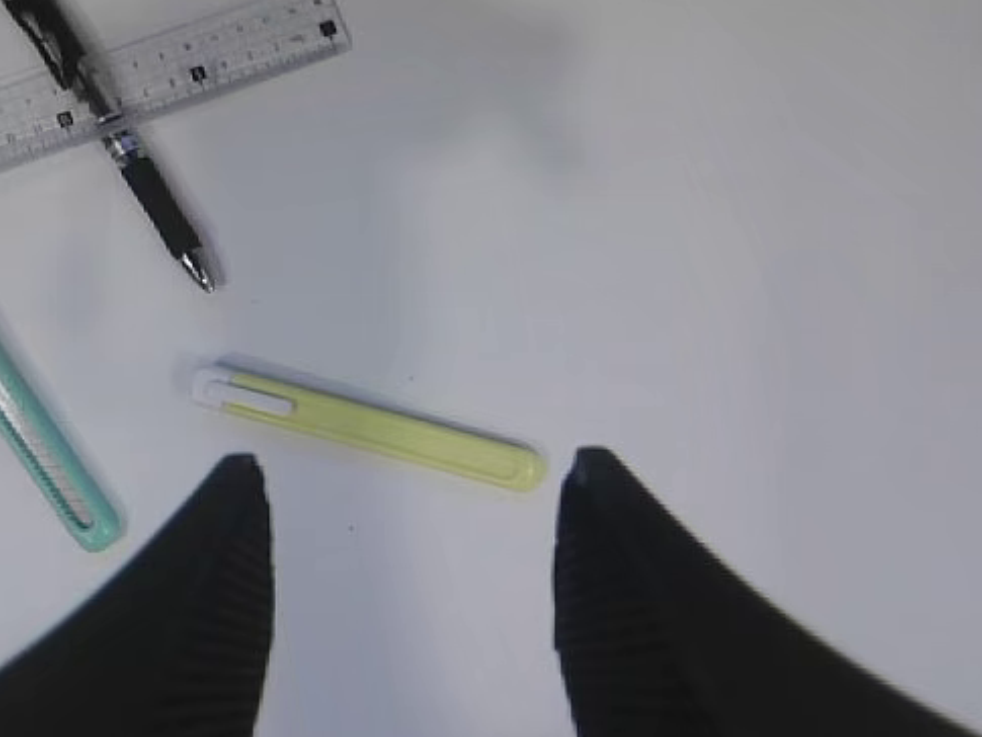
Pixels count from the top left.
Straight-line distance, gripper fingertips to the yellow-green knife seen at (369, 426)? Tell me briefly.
Looks like 235 mm.

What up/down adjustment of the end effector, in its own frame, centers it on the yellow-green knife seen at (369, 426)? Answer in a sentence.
The gripper should go 123 mm down.

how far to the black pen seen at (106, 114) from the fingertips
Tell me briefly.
Estimated at 276 mm.

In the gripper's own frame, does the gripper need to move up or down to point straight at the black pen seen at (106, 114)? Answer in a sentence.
You'd move down.

